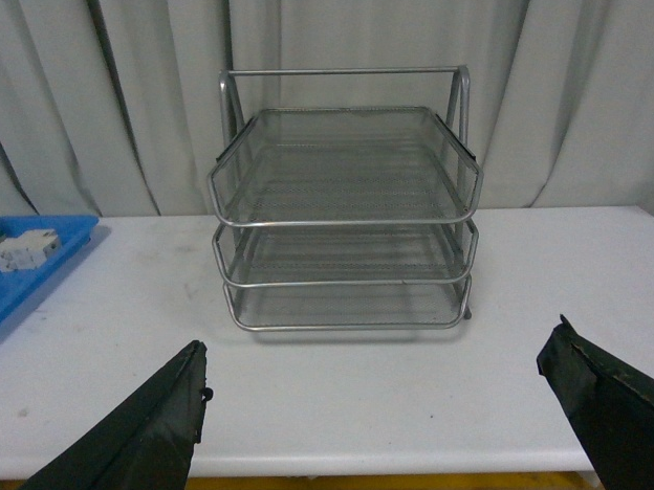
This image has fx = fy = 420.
the white block at (24, 251) distance from the tray at (35, 274) (millimeters) = 46
the white block at (24, 251) range from camera (millimeters) = 588
the tray at (35, 274) distance from viewpoint (millimeters) = 569
estimated 3D distance, the spot at pixel (50, 401) to the spot at pixel (265, 291) (millimeters) = 262
the spot at pixel (50, 401) depth from viewpoint (millimeters) = 416
